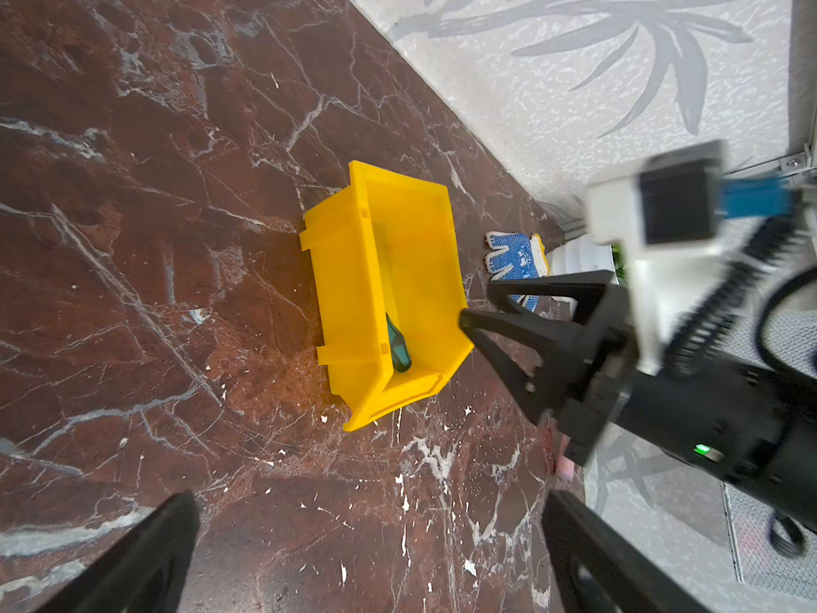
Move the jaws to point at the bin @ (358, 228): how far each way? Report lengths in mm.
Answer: left 7 mm, up 22 mm
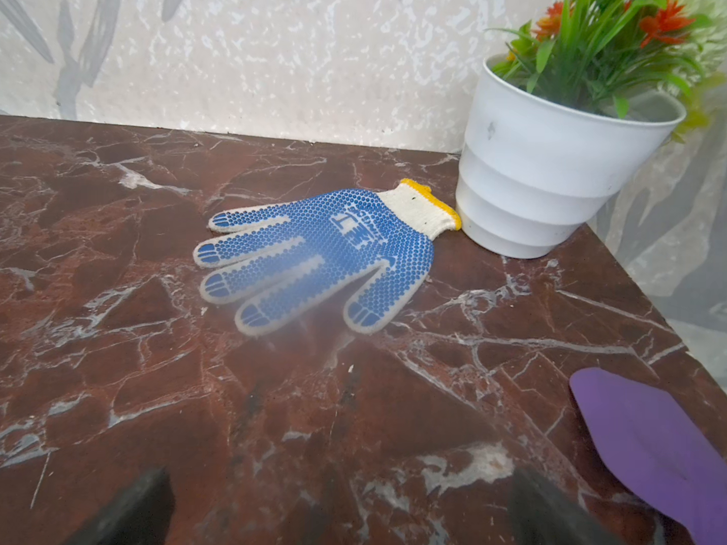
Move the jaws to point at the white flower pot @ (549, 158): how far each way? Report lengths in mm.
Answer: right 133 mm, up 58 mm
